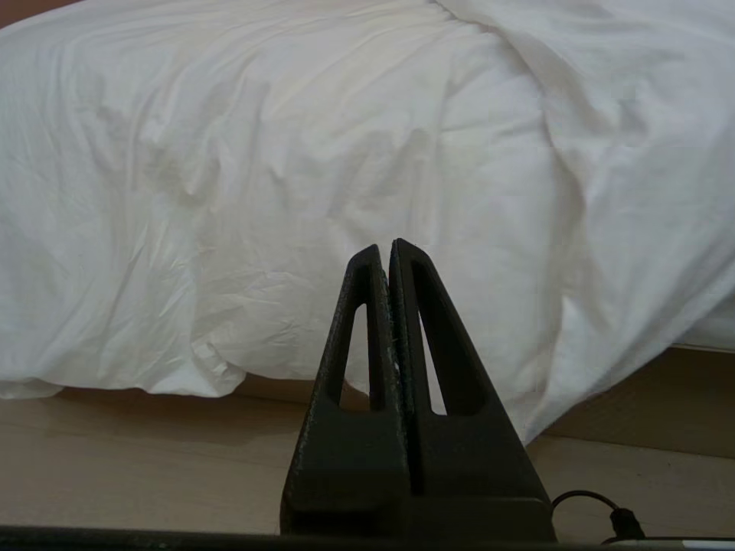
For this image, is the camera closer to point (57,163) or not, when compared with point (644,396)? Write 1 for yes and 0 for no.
1
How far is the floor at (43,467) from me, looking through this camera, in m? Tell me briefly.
0.805 m from the camera.
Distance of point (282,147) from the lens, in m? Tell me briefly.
That's 0.486 m.
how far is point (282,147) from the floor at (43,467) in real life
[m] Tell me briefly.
About 0.727 m apart.
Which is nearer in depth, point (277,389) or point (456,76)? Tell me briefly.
Point (456,76) is in front.
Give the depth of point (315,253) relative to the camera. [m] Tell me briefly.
Close to 0.489 m.
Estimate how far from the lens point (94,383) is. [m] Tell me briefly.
0.610 m, roughly.
